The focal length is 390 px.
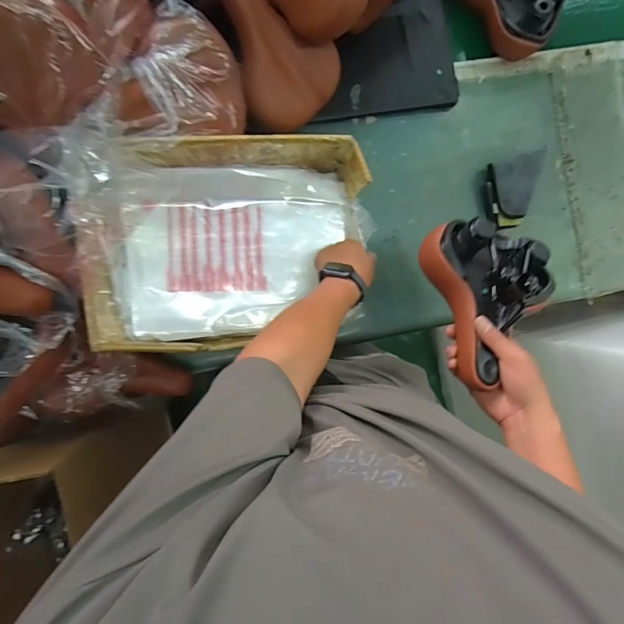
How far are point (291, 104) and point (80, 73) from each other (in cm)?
34.8

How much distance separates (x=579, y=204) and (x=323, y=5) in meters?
0.661

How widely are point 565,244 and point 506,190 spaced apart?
0.638 feet

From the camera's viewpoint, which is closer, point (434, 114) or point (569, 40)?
point (434, 114)

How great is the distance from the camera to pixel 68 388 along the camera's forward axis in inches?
24.21

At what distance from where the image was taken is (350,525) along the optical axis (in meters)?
0.196

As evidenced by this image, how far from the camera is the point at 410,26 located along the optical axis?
78.8 cm

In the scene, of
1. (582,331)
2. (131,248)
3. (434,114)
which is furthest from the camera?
(582,331)

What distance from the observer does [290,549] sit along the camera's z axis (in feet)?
0.582

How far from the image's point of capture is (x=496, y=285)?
50.1 centimetres

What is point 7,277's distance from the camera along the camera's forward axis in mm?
507

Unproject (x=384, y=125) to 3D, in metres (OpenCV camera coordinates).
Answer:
(0.149, -0.384, 0.802)

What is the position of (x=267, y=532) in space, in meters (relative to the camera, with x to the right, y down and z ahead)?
(-0.021, 0.105, 0.185)

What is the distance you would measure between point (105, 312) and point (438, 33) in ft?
2.693

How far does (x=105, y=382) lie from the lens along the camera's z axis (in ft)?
2.012

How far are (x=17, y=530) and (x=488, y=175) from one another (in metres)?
1.221

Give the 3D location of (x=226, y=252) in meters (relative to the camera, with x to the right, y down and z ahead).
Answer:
(-0.157, -0.110, 0.717)

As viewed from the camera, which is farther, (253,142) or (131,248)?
(131,248)

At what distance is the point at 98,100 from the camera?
1.559 feet

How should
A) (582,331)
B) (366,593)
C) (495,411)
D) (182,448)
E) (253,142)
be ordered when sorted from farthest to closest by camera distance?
(582,331) → (253,142) → (495,411) → (182,448) → (366,593)

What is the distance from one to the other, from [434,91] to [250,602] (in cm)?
89.8

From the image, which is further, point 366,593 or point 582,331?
point 582,331

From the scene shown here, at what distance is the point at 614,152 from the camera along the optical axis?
0.851m
